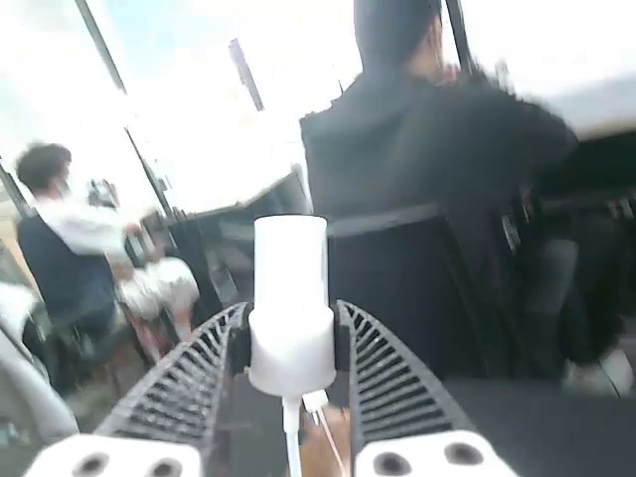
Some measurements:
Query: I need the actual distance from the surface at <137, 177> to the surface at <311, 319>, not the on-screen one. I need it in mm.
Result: 2841 millimetres
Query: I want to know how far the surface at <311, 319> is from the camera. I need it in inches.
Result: 4.9 inches
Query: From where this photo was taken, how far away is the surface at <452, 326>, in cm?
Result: 69.6 centimetres
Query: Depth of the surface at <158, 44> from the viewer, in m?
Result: 2.613 metres
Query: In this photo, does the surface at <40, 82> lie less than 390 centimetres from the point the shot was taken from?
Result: yes
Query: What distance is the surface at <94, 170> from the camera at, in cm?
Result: 281.6 centimetres
